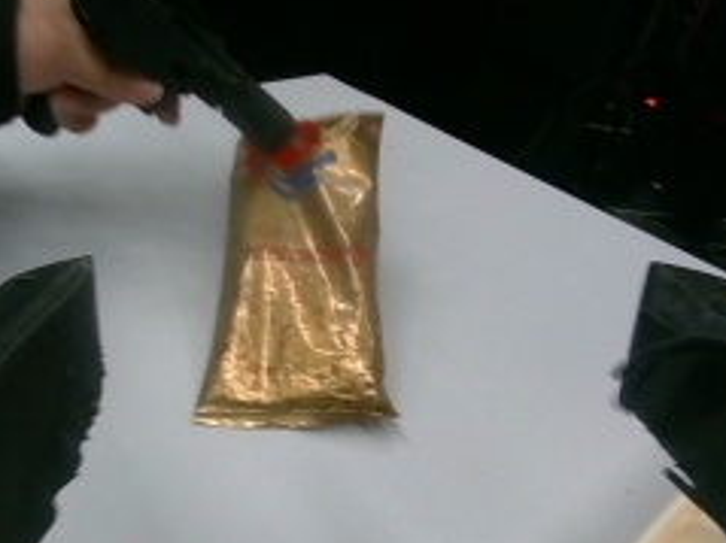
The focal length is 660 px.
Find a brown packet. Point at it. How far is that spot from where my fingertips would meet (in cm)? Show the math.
Where the fingertips would meet: pixel (348, 304), depth ≈ 11.2 cm
Brown packet: pixel (296, 362), depth ≈ 31.9 cm
Forward = object depth - fingertip depth = 31.9 - 11.2 = 20.7 cm
Right of the fingertips ≈ -0.9 cm
Down from the fingertips ≈ 4.0 cm
Total distance = √(forward² + right² + down²) = √(20.7² + (-0.9)² + 4.0²) = 21.1 cm
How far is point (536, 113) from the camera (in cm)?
156.4
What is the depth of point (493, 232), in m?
0.502
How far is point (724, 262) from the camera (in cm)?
176.6
